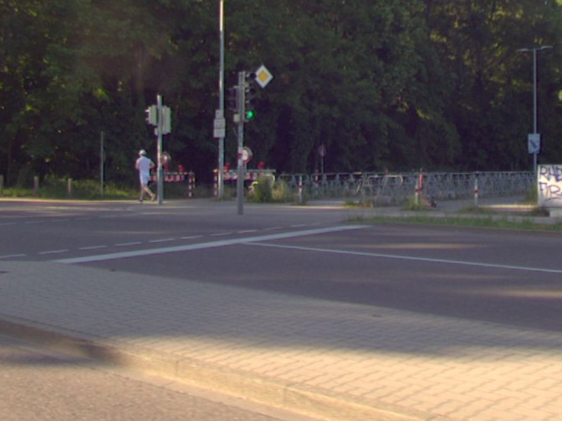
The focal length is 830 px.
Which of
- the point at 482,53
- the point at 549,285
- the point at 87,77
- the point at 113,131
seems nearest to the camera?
the point at 549,285

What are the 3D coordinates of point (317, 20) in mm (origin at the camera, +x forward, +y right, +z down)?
(50165, 2254, -11261)

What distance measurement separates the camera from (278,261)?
39.5ft

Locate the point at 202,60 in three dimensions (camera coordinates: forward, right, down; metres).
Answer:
(37.46, -3.51, -6.59)

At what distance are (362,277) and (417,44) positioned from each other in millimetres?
50308

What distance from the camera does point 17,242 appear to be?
1576 cm

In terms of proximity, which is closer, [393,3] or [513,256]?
[513,256]

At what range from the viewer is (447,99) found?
68.4 m

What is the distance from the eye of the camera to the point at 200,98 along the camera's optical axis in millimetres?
41140

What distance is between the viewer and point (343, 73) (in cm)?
4498

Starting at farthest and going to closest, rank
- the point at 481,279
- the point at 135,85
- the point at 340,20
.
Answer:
the point at 340,20 > the point at 135,85 > the point at 481,279

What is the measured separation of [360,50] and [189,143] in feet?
35.3

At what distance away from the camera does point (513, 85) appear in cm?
7287

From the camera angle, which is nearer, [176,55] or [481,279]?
[481,279]

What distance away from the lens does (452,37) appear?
64199 mm

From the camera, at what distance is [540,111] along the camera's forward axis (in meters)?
72.2

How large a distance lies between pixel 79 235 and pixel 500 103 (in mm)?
55863

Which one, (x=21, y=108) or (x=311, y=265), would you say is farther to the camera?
(x=21, y=108)

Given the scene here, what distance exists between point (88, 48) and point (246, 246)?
23.9m

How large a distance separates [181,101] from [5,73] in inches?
332

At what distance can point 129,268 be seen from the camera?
38.3 ft

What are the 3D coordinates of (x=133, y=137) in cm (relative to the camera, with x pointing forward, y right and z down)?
(3976, -699, -341)

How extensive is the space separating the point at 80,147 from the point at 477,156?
37299 mm
